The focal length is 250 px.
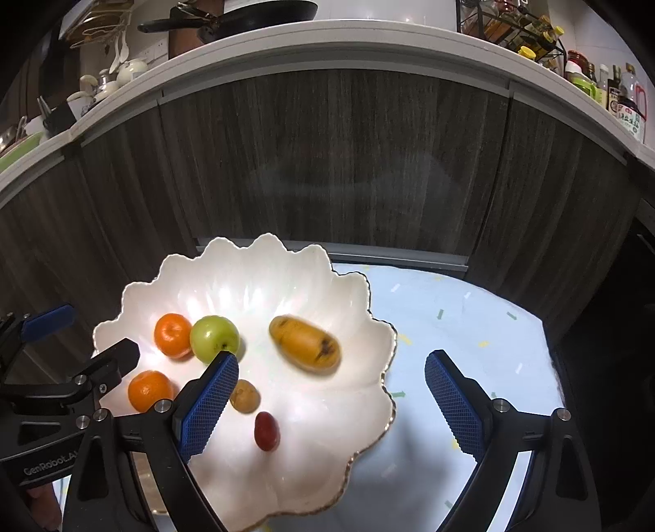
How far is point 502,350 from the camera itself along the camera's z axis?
22.5 centimetres

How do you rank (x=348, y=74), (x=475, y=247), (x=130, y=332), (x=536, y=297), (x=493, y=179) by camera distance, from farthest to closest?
(x=536, y=297), (x=475, y=247), (x=493, y=179), (x=348, y=74), (x=130, y=332)

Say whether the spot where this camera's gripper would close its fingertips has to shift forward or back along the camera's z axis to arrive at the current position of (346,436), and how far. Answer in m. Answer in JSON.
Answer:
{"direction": "forward", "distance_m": 0.024}

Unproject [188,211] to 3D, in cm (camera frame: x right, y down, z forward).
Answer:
(-30.1, -15.0, 45.7)

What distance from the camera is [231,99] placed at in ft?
0.981

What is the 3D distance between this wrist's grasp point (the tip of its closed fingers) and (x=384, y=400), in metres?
0.054

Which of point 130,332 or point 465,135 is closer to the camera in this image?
point 130,332

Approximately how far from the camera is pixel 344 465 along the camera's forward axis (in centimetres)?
12.2

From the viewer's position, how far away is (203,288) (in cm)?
26.5

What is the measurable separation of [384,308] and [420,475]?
18.3 cm

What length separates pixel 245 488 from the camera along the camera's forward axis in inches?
5.35

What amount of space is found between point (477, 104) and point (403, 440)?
426mm

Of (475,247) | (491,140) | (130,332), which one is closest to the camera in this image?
(130,332)

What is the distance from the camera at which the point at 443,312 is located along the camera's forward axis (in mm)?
275

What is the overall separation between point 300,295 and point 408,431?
17.0cm

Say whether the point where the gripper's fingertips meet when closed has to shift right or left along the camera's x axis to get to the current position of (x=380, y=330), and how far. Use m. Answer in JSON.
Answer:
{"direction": "right", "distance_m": 0.036}

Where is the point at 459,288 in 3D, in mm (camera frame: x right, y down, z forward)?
(169, 7, 301)

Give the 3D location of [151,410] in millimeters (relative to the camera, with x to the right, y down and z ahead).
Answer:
(-61, 44, 61)

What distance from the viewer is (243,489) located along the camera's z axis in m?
0.135

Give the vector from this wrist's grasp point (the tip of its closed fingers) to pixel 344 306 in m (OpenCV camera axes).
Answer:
(0.011, -0.015, 0.100)

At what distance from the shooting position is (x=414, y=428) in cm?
18.2

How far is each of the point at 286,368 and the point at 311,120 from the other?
335mm

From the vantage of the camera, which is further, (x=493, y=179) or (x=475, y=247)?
(x=475, y=247)

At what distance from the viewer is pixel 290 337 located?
0.684 ft

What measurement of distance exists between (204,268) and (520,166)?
0.491m

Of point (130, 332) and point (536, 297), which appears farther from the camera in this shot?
point (536, 297)

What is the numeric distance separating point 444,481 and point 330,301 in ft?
0.650
